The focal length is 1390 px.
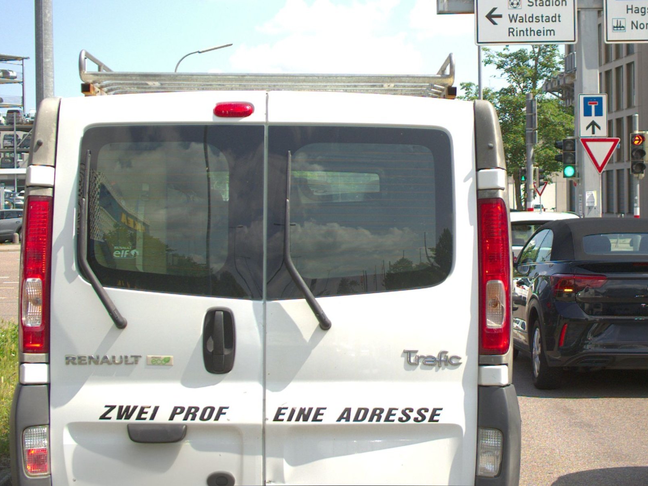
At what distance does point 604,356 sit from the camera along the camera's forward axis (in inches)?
447

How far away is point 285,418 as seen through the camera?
15.9 ft

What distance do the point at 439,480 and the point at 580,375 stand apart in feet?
26.5

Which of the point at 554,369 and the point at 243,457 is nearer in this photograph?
the point at 243,457

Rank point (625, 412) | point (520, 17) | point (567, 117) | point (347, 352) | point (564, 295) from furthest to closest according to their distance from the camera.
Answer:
1. point (567, 117)
2. point (520, 17)
3. point (564, 295)
4. point (625, 412)
5. point (347, 352)

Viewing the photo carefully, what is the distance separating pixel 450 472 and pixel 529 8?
2431 cm

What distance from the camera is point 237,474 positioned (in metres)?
5.02

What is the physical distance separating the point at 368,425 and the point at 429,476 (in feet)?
1.00

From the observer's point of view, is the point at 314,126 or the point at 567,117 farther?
the point at 567,117

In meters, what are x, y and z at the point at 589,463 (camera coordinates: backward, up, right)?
(-8.68, -1.37, 1.67)

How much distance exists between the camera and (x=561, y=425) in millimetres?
10282

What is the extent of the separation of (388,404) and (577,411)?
21.2ft

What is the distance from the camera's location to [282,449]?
4.82 meters

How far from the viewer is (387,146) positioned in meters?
4.90

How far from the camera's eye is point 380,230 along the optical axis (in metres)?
7.08

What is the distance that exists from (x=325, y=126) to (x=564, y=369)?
7.27 m

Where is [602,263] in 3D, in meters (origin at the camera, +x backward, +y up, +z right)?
(-11.69, -0.17, 2.36)

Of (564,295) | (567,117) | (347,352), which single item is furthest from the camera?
(567,117)

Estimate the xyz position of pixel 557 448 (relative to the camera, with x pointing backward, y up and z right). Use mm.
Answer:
(-9223, -1360, 1557)

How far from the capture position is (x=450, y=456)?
193 inches

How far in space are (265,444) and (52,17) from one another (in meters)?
8.87

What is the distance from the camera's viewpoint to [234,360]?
191 inches

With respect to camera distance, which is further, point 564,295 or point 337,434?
point 564,295
